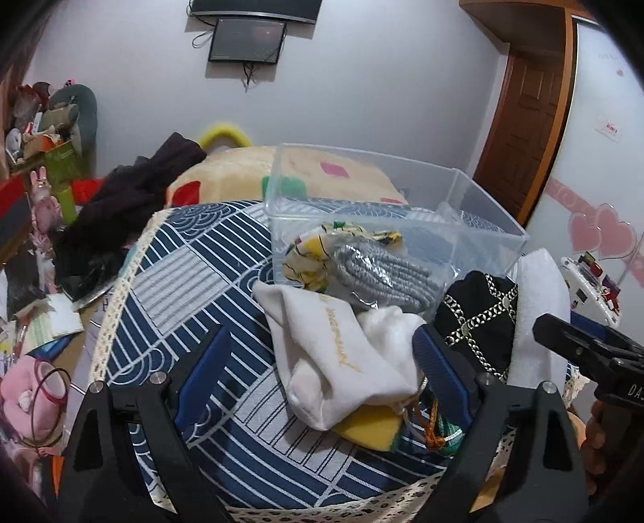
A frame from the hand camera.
Is point column 114, row 280 set back farther from the camera than point column 466, row 185?
Yes.
How much extra depth does point column 523, row 176 have over point column 147, row 143? Use cm.
30.4 centimeters.
Does point column 273, row 122 lie farther from the camera than point column 177, row 320?
Yes.
